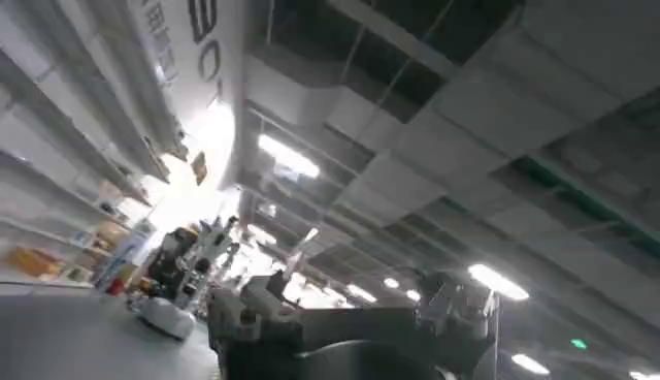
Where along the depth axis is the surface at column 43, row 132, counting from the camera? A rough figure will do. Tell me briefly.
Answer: The z-distance from the camera to the surface at column 43, row 132 is 2.19 meters.
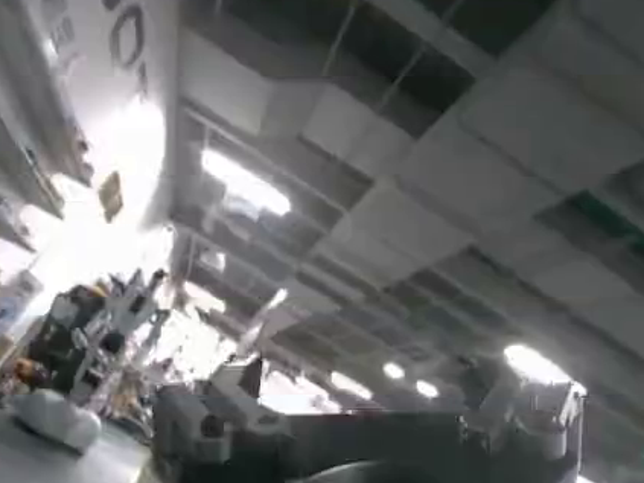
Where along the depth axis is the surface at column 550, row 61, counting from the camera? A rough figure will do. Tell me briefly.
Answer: The z-distance from the camera to the surface at column 550, row 61 is 2.74 meters.
